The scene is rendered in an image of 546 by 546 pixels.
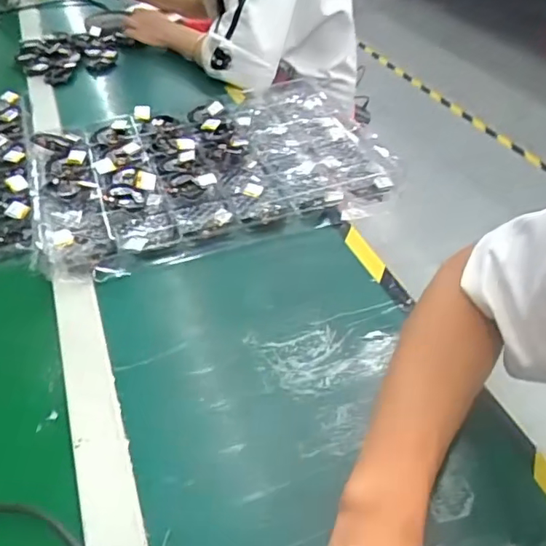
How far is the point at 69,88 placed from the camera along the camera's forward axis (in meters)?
1.00

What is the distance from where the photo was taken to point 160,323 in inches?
20.96

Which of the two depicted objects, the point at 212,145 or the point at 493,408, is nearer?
the point at 493,408

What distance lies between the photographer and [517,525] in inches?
14.89

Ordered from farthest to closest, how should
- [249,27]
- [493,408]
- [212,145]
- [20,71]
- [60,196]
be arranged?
[20,71]
[249,27]
[212,145]
[60,196]
[493,408]

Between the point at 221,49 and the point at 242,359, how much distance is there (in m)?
0.62

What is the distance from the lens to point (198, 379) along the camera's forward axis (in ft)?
1.59

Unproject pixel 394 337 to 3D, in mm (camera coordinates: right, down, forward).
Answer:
(115, 61, 506)

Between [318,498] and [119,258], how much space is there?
33.4 cm

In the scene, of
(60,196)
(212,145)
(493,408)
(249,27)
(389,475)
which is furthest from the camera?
(249,27)

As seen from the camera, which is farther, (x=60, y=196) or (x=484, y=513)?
(x=60, y=196)

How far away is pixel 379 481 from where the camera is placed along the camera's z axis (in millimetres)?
362

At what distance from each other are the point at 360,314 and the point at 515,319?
0.18 meters

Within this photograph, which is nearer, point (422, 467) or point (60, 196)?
point (422, 467)

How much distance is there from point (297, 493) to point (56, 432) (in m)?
0.21

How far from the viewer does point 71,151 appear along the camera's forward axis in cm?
72.2

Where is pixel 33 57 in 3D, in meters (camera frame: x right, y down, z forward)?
(-0.477, -0.430, 1.072)

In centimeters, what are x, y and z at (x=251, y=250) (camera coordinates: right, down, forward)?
(-2.4, -2.5, 61.2)

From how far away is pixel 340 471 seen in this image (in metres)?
0.41

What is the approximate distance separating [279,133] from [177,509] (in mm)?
533

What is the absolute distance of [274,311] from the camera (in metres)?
0.55

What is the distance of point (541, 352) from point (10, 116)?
2.765 ft

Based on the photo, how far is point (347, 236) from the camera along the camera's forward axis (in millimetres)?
617
